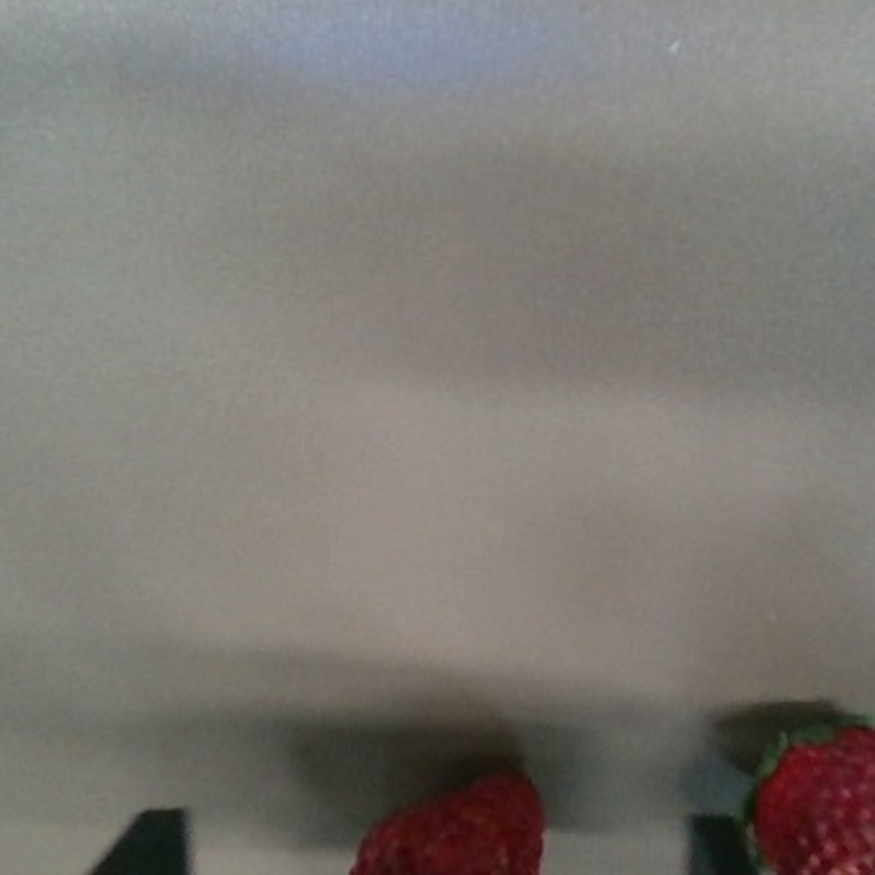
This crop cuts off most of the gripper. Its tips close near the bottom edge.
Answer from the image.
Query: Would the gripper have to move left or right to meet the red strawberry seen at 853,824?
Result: right
